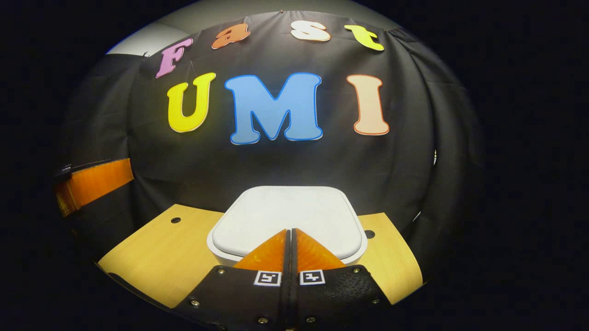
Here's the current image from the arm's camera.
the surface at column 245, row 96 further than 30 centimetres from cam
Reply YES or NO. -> YES
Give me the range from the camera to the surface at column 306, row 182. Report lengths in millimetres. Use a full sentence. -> The camera sees the surface at column 306, row 182 at a depth of 547 millimetres.
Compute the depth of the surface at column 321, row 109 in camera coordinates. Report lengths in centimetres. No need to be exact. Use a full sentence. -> The camera is separated from the surface at column 321, row 109 by 47 centimetres.
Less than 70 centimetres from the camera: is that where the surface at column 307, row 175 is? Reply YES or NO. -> YES
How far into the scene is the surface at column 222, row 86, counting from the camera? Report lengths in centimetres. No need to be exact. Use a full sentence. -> Measured from the camera, the surface at column 222, row 86 is 43 centimetres away.
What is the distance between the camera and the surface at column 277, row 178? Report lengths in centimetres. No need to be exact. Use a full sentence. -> The camera sees the surface at column 277, row 178 at a depth of 54 centimetres.
